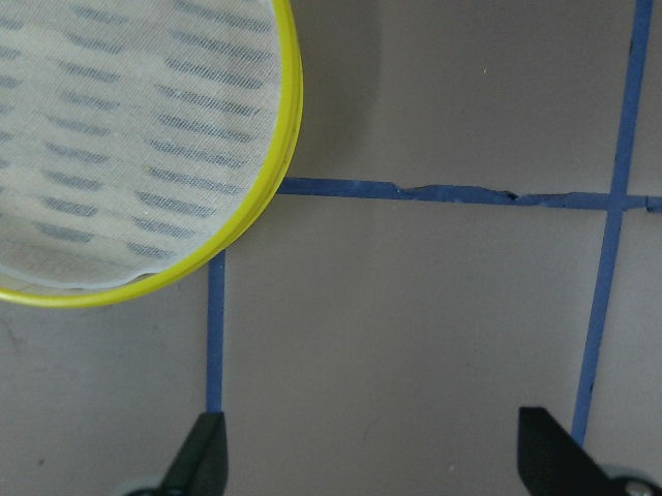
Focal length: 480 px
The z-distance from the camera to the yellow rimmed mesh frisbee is 251 mm.
